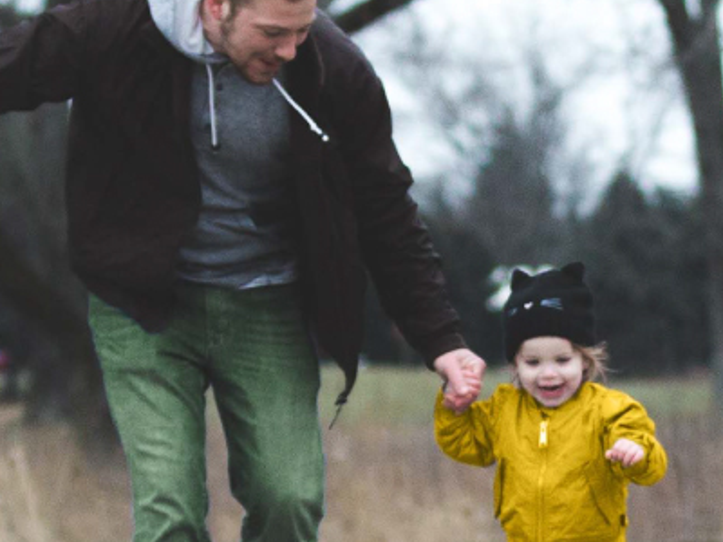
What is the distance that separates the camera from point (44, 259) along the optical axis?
4399 centimetres

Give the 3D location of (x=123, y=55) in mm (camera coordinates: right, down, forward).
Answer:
(-518, -471, 9636)

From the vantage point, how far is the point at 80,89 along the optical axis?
31.8ft

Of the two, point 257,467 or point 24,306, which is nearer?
point 257,467

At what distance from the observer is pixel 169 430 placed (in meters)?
9.74

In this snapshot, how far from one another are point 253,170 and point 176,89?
0.98 feet

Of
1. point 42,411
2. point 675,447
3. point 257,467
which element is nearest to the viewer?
point 257,467

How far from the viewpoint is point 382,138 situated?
10.1m

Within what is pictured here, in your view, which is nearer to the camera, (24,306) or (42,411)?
(24,306)

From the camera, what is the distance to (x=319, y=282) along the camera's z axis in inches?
386

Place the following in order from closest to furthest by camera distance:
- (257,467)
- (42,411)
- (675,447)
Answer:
1. (257,467)
2. (675,447)
3. (42,411)

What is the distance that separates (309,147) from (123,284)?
0.51 metres

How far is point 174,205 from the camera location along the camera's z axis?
972cm

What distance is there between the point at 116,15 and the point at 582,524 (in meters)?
1.52

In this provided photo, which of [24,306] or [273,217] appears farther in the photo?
[24,306]

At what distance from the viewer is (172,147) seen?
9.70 meters

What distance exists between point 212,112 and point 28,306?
1328 inches

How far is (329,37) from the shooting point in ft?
32.4

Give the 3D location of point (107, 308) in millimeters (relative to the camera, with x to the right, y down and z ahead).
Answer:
(-569, 83, 9904)

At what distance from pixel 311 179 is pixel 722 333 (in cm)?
4696

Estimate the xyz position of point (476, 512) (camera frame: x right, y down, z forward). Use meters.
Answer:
(0.88, 1.84, 33.77)

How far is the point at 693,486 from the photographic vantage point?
3599 centimetres

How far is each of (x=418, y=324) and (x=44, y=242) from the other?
33.9 meters
